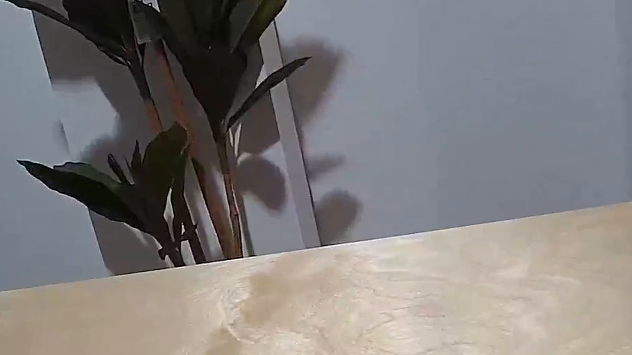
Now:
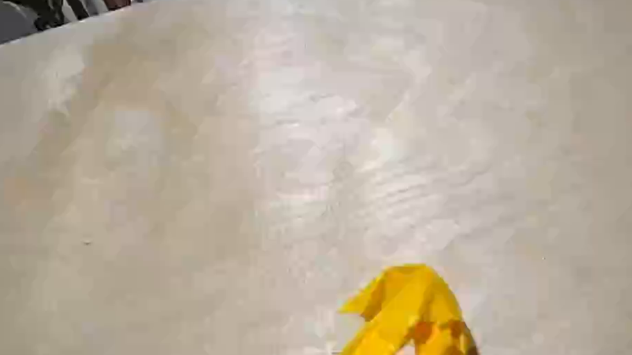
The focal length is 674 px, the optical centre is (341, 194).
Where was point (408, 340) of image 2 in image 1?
out of view
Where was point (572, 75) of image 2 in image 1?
out of view
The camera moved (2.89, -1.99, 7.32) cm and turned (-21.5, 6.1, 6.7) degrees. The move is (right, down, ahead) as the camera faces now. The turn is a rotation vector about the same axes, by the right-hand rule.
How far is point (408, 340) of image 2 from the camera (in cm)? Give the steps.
In image 1: out of view, so can't triangulate
Depth ≈ 15.0 cm
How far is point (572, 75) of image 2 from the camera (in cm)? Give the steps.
In image 1: out of view, so can't triangulate
Depth ≈ 25.2 cm
